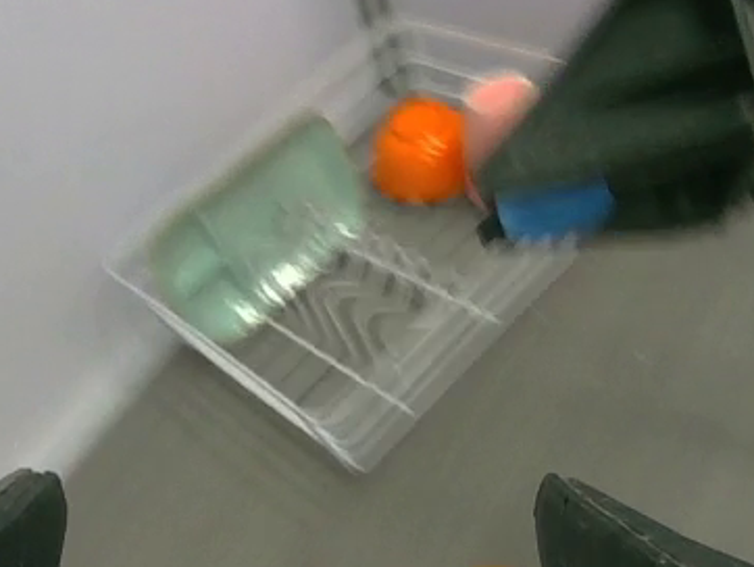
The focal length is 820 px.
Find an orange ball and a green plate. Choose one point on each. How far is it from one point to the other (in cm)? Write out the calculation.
Orange ball: at (419, 167), depth ≈ 77.8 cm
Green plate: at (257, 236), depth ≈ 75.2 cm
Difference across the image ≈ 16.8 cm
Depth difference = 77.8 - 75.2 = 2.6 cm
Straight-line distance = sqrt(difference across the image^2 + depth difference^2) = sqrt(16.8^2 + 2.6^2) = 17.0 cm
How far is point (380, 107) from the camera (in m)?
0.926
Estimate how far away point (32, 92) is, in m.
0.658
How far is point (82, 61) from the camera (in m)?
0.683
